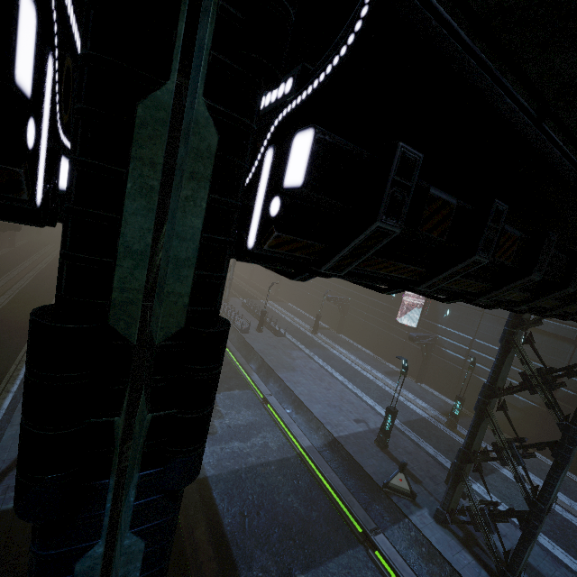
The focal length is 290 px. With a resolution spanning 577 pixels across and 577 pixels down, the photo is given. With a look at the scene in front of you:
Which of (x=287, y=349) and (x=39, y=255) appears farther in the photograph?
(x=39, y=255)

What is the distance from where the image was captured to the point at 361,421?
19.0 metres

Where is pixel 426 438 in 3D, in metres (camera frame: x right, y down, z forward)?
(9.05, 9.81, 18.86)

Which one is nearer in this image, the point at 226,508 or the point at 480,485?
the point at 226,508

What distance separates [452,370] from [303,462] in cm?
1719

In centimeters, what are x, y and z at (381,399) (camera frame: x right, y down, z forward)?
(733, 875, 2267)

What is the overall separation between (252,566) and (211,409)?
12120 mm

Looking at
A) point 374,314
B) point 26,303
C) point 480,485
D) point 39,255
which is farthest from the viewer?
point 39,255

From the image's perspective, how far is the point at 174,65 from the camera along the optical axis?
1.54 m

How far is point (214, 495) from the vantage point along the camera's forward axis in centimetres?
1266

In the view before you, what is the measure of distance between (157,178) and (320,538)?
1511 cm

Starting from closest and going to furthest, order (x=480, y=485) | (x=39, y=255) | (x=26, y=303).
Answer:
(x=480, y=485), (x=26, y=303), (x=39, y=255)

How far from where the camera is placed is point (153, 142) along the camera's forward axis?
1584mm

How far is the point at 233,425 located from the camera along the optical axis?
17.4 metres

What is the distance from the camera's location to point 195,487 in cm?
1201

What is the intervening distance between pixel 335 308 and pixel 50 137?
38558mm

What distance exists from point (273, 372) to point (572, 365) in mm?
17804

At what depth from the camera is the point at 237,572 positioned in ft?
33.0

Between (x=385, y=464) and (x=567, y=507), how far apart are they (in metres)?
10.1

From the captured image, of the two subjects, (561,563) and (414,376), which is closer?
(561,563)

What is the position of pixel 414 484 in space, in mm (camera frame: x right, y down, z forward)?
(6352, 9903, 14570)

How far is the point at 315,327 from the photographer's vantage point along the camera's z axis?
115 ft

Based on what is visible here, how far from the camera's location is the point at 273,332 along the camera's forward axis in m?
31.9
